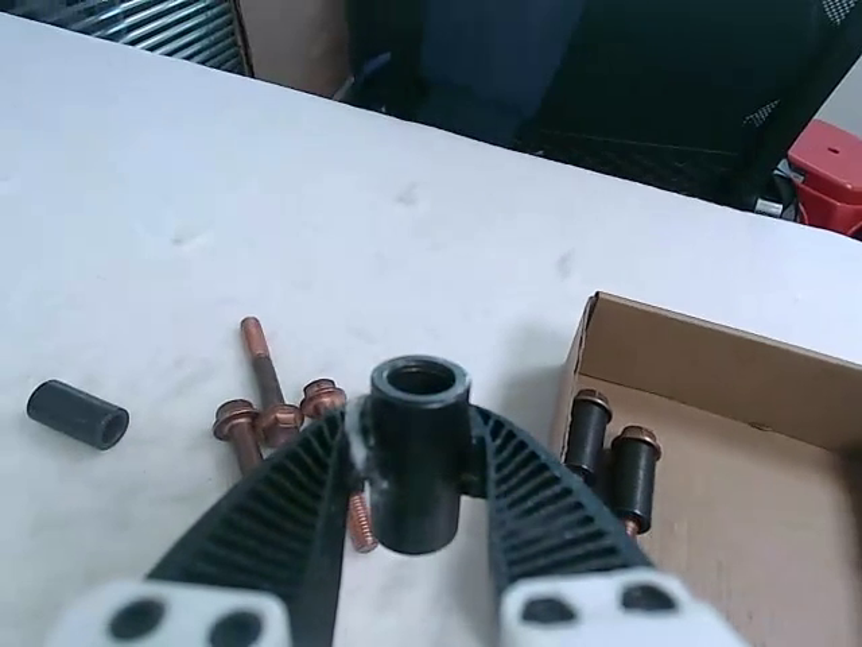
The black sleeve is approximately 2.4cm in width.
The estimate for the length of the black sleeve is 4.0cm.
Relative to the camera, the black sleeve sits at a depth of 11.4cm.
